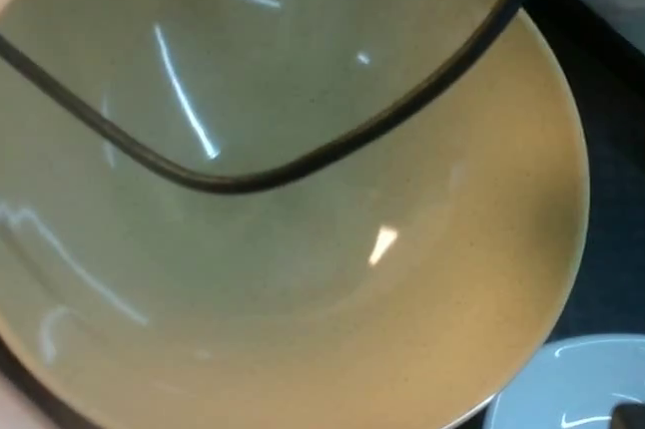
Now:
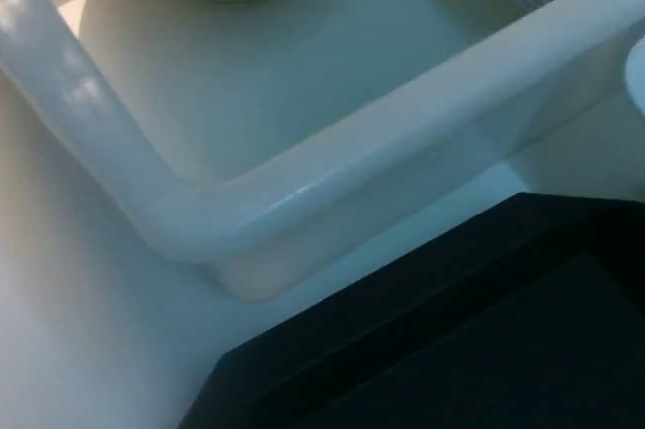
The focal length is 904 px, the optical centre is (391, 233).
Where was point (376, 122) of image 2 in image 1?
out of view
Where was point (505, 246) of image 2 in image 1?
out of view
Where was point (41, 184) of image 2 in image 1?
out of view
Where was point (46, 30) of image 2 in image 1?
out of view
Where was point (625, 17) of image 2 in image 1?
out of view
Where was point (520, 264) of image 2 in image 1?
out of view
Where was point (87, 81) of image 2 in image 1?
out of view
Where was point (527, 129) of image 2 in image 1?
out of view
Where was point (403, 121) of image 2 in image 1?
out of view
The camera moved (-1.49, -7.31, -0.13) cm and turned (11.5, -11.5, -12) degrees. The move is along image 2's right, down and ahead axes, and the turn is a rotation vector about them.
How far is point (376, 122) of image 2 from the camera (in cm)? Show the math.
In image 1: out of view, so can't triangulate
Estimated depth ≈ 34.3 cm
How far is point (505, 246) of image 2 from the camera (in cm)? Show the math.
In image 1: out of view, so can't triangulate
Estimated depth ≈ 45.1 cm
